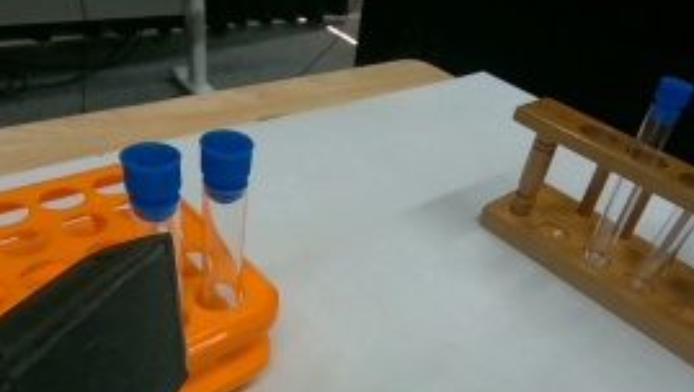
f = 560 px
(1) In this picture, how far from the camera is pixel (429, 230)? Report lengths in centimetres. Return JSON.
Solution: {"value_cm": 35.4}
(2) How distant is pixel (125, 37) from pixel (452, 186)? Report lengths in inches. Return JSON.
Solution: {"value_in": 81.5}
